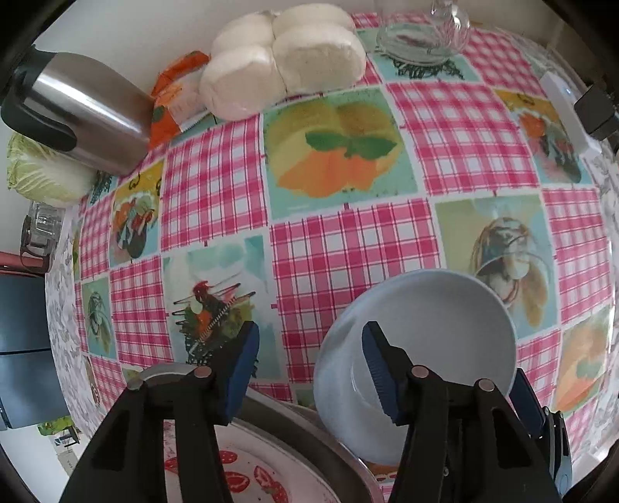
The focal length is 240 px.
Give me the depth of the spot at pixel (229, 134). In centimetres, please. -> approx. 20.0 centimetres
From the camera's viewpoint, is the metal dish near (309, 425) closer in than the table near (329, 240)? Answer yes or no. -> yes
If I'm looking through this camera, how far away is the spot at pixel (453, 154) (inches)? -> approx. 5.9 inches
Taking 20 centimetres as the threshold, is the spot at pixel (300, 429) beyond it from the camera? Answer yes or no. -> no
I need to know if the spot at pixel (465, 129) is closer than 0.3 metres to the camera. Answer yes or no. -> yes
